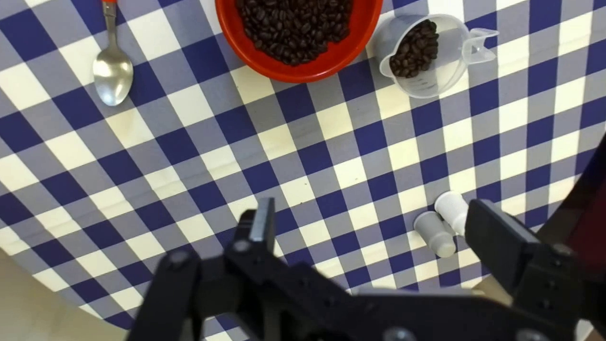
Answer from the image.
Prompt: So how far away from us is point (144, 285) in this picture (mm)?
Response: about 550 mm

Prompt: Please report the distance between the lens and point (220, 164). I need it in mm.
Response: about 467 mm

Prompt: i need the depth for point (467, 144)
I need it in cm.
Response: about 50.0 cm

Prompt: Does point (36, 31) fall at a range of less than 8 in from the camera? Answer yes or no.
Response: no

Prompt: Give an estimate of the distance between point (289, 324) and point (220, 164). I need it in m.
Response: about 0.385 m

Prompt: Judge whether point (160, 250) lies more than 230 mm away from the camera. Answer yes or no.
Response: yes

